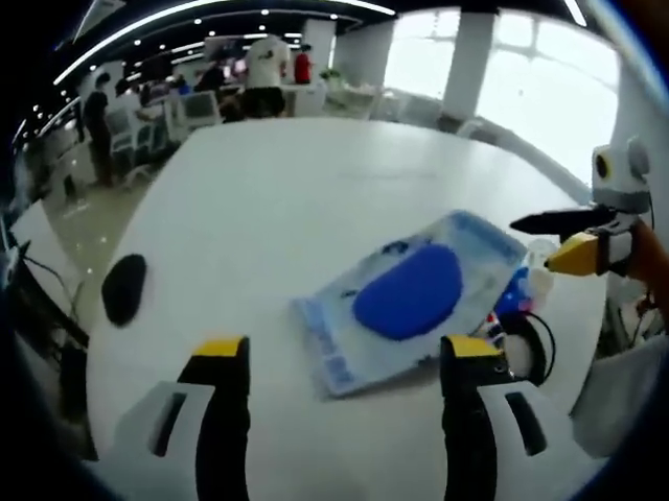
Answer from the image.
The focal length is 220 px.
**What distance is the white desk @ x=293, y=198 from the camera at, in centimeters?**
The white desk @ x=293, y=198 is at a depth of 35 cm.

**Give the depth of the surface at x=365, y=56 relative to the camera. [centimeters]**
From the lens, the surface at x=365, y=56 is about 367 cm away.

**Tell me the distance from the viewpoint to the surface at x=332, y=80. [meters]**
From the viewpoint of this photo, the surface at x=332, y=80 is 2.49 m away.

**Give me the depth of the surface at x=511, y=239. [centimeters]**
The distance between the lens and the surface at x=511, y=239 is 16 cm.

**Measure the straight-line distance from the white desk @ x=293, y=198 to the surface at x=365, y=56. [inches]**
Measured point to point, the white desk @ x=293, y=198 and the surface at x=365, y=56 are 211 in apart.

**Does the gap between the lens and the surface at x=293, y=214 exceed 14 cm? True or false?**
True

